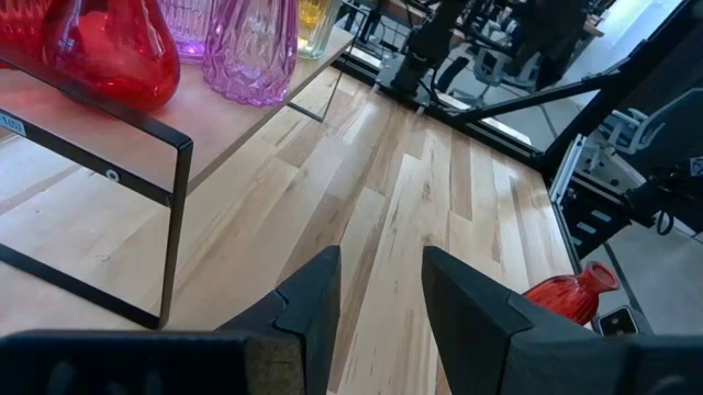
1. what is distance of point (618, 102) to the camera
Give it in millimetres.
Close to 675 mm.
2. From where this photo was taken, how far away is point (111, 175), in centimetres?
Roughly 19.0 cm.
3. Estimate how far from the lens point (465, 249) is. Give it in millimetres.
Around 491 mm.
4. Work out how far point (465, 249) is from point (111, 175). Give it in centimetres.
It's about 42.2 cm.
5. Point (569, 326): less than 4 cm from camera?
no
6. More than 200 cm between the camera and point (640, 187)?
no
